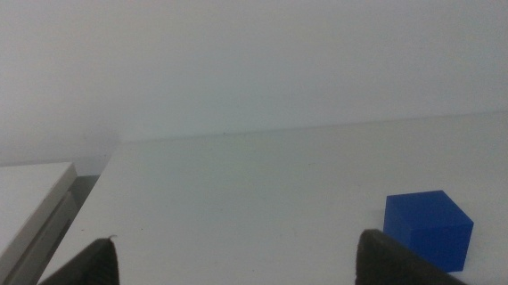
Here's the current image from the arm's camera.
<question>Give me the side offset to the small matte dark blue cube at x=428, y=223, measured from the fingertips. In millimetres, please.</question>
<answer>right 158 mm</answer>
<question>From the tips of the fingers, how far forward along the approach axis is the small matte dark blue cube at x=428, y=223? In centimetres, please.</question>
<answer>roughly 18 cm</answer>
